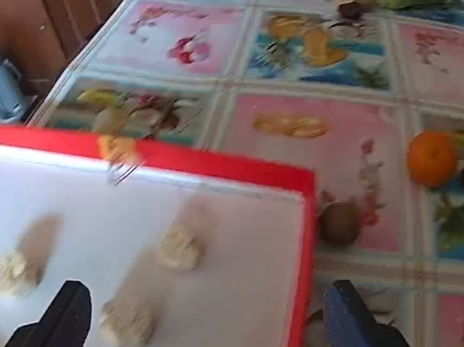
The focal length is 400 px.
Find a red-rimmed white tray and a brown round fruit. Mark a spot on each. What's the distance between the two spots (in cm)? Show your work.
Red-rimmed white tray: at (35, 190), depth ≈ 24.4 cm
Brown round fruit: at (340, 219), depth ≈ 19.6 cm
Difference in the image plane ≈ 18.1 cm
Depth difference = 24.4 - 19.6 = 4.8 cm
Straight-line distance = √(difference in the image plane² + depth difference²) = √(18.1² + 4.8²) = 18.7 cm
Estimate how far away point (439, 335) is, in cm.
16.5
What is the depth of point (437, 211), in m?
0.210
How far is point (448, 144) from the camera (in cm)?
20.6
